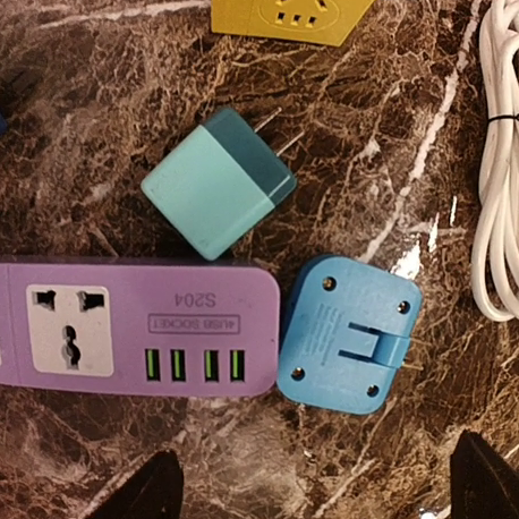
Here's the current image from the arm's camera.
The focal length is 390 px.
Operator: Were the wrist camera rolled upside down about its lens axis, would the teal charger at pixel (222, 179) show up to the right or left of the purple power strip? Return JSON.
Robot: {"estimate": "left"}
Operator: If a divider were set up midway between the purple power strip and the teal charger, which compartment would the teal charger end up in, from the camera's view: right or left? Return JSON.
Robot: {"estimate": "right"}
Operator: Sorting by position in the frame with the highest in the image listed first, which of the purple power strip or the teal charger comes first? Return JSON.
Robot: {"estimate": "the teal charger"}
